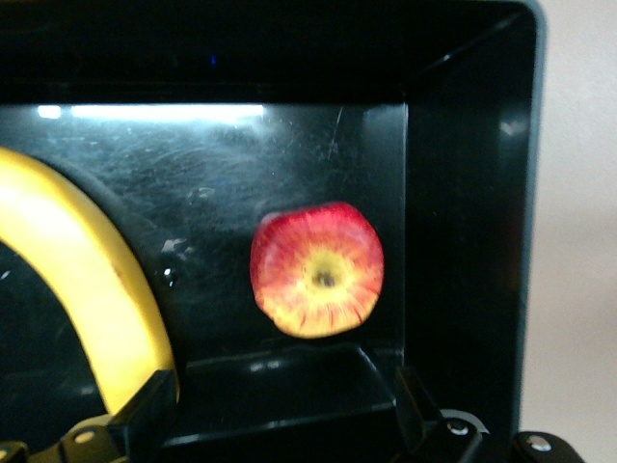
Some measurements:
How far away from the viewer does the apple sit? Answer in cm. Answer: about 17.6 centimeters
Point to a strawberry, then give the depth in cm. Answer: not visible
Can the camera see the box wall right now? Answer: yes
